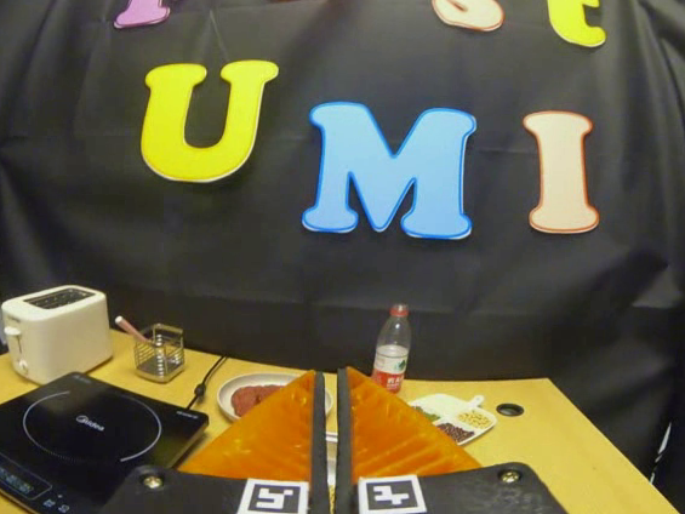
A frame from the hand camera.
Comparing the induction cooktop @ 73,434 with the white toaster @ 56,331, the object at greater depth is the white toaster.
Point 165,181 has a depth from the camera of 78.9 cm.
The image puts point 44,64 at a depth of 75.7 cm.
The estimated distance from point 143,133 to the induction cooktop @ 73,434 is 73.0 cm.
The image puts point 143,133 at a depth of 77.1 cm.
Point 186,278 sits 80.6 cm from the camera.
Point 7,291 is at a depth of 79.0 cm.
